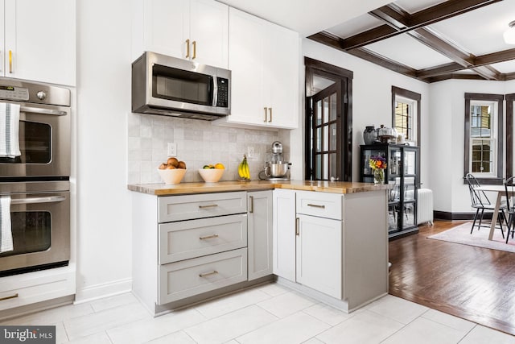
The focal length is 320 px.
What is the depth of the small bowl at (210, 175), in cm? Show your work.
Edge pixels: (198, 171), (224, 171)
Actual size: about 22.2 cm
Apparent size = 224 - 198 = 26 px
Distance = focal length * actual size / apparent size = 320 * 22.2 / 26 = 273.2 cm
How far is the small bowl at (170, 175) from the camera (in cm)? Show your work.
Edge pixels: (157, 172), (186, 171)
Actual size: about 21.9 cm
Apparent size = sqrt((186 - 157)^2 + (172 - 171)^2) = 29 px
Distance = focal length * actual size / apparent size = 320 * 21.9 / 29 = 241.7 cm
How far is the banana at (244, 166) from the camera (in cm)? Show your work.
Edge pixels: (244, 154), (247, 181)
Actual size: about 25.3 cm
Apparent size = sqrt((247 - 244)^2 + (181 - 154)^2) = 27 px
Distance = focal length * actual size / apparent size = 320 * 25.3 / 27 = 299.9 cm
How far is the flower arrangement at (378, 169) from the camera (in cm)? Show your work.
Edge pixels: (377, 155), (377, 184)
Actual size: about 28.4 cm
Apparent size = 184 - 155 = 29 px
Distance = focal length * actual size / apparent size = 320 * 28.4 / 29 = 313.4 cm
